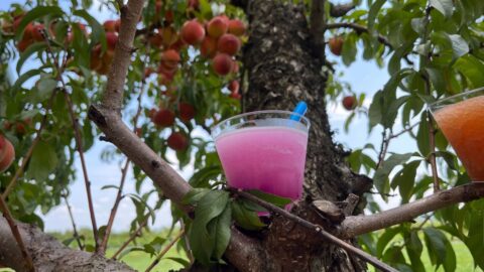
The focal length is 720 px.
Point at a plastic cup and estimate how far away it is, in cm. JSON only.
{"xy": [264, 151], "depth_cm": 69.7}
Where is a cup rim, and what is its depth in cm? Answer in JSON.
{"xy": [261, 112], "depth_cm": 71.5}
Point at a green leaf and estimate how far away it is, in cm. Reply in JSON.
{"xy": [202, 222], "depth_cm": 63.6}
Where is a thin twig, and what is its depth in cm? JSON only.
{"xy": [77, 140], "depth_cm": 82.6}
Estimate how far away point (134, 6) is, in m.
0.699
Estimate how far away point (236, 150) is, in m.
0.707
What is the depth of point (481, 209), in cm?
77.8
